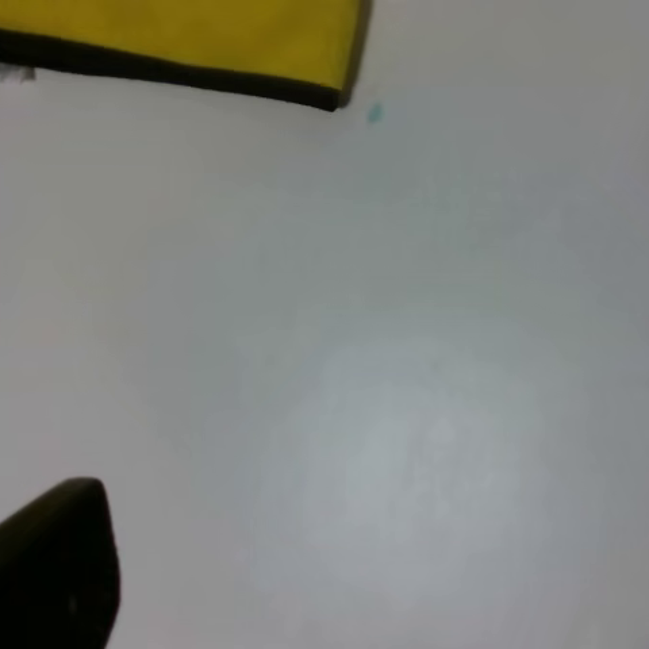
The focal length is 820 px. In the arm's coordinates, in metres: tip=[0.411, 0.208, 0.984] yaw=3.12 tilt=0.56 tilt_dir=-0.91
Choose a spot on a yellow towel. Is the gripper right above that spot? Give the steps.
Yellow towel: at (261, 54)
Where the gripper would land: (628, 408)
Error right in the image: about -0.161 m
Error up in the image: about 0.164 m
Image right, in the arm's axes = (cos(yaw), sin(yaw)) = (cos(3.12), sin(3.12)) = (-1.000, 0.022)
Image up, in the arm's axes = (-sin(yaw), cos(yaw)) = (-0.022, -1.000)
Move = error right * image right + error up * image up = -0.161 * (-1.000, 0.022) + 0.164 * (-0.022, -1.000) = (0.157, -0.168) m
Target = tip + move = (0.411, 0.208) + (0.157, -0.168) = (0.568, 0.040) m
Distance to move = sqrt(0.157^2 + (-0.168)^2) = 0.230 m
Lined up (within 0.02 m)? 0.230 >= 0.02, so no
